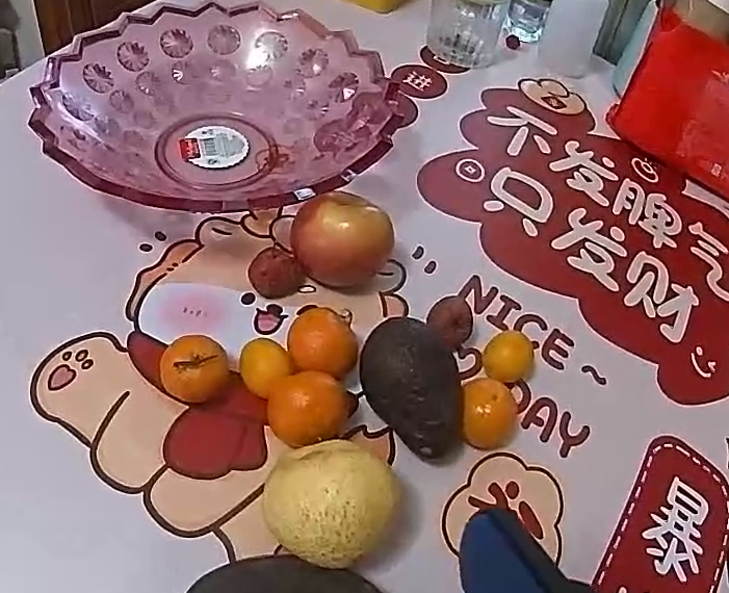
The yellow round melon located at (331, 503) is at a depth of 27.6 cm.
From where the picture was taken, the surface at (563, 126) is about 62.0 cm away.
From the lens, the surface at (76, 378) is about 35.6 cm away.
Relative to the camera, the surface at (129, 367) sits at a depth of 36.8 cm.
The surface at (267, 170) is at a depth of 49.0 cm.
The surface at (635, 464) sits 40.1 cm from the camera.
